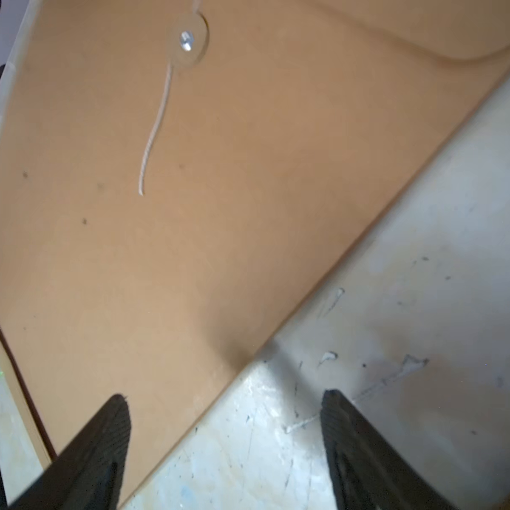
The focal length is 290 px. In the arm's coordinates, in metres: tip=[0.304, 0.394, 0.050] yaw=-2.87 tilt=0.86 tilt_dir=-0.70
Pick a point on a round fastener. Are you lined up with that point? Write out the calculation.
Round fastener: pixel (187, 39)
Going straight down, the gripper lands at: (263, 389)
Gap right in the image ≈ -0.037 m
Gap up in the image ≈ 0.170 m
Image right, in the arm's axes = (cos(yaw), sin(yaw)) = (cos(-2.87), sin(-2.87)) = (-0.963, -0.268)
Image up, in the arm's axes = (-sin(yaw), cos(yaw)) = (0.268, -0.963)
Move = gap right · image right + gap up · image up = -0.037 · (-0.963, -0.268) + 0.170 · (0.268, -0.963) = (0.081, -0.154) m
New position = tip + move = (0.304, 0.394) + (0.081, -0.154) = (0.385, 0.240) m
Length of the move = √(0.081² + (-0.154)²) = 0.174 m
Lined up (within 0.02 m)? 0.174 ≥ 0.02, so no
